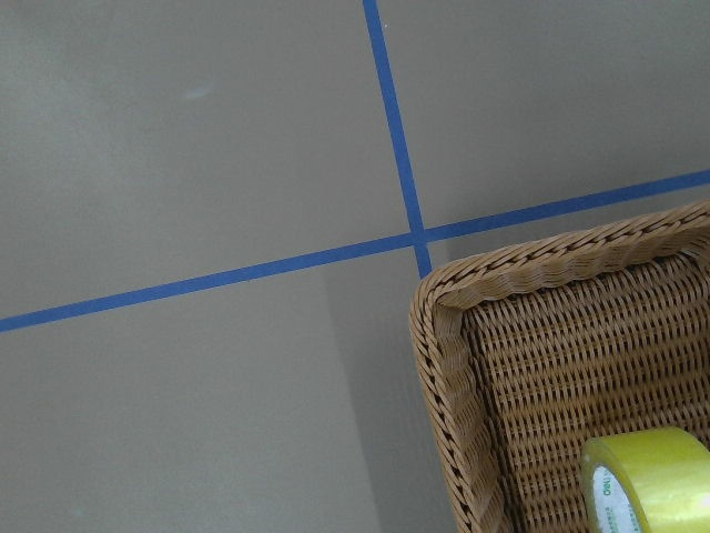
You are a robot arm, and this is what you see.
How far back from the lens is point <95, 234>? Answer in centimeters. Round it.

I'd say 40cm.

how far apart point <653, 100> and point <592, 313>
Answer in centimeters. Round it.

16cm or so.

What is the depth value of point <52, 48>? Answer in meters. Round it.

The depth is 0.40m.

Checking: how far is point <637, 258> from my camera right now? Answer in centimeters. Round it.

Point <637, 258> sits about 34cm away.

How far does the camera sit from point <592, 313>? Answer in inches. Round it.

Around 14in.

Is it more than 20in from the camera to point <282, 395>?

Nope

